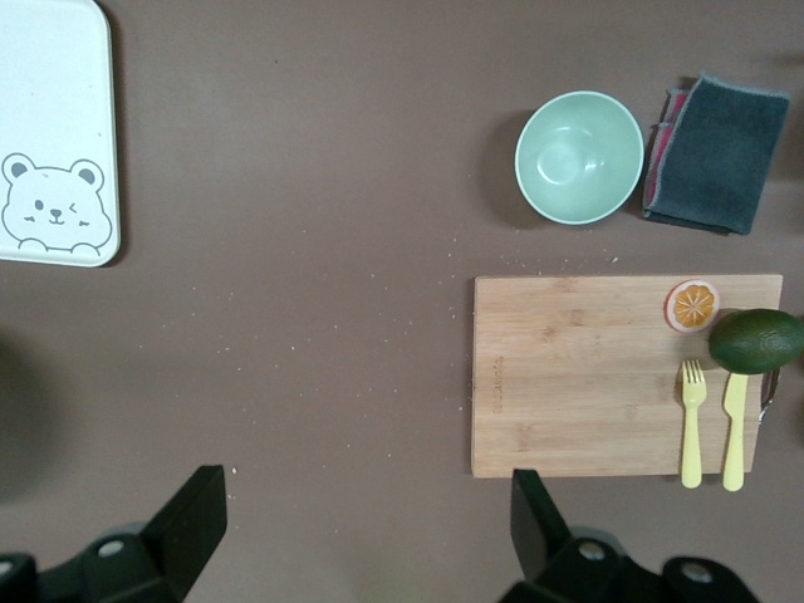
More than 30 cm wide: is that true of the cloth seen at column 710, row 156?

No

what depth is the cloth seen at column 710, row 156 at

484 mm

